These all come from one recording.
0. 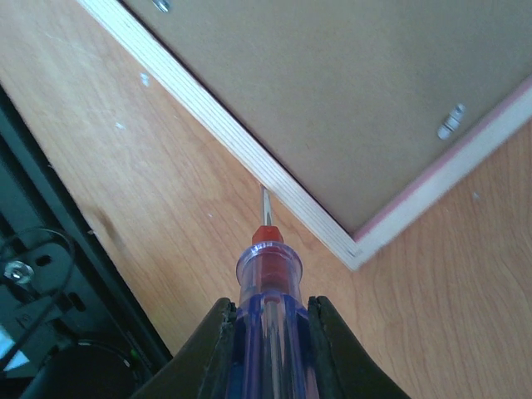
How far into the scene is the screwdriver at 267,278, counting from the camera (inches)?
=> 4.1
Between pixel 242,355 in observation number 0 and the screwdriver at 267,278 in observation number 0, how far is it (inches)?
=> 1.1
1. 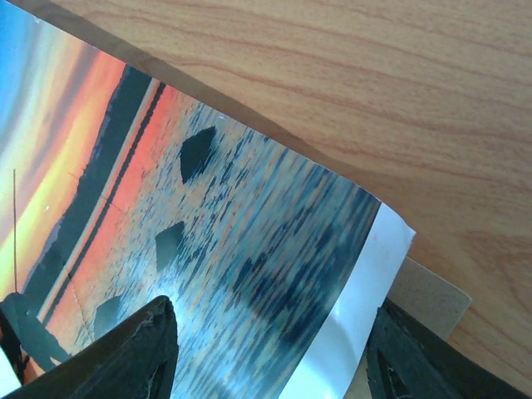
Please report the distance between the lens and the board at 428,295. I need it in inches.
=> 3.8
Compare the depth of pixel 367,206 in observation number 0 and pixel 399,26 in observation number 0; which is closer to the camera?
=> pixel 399,26 in observation number 0
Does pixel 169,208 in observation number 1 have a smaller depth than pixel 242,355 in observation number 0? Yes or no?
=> No.
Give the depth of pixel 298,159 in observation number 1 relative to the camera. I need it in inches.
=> 4.2
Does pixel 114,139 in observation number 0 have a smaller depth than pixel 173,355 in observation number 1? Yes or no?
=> No.
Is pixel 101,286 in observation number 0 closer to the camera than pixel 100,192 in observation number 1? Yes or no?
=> No.
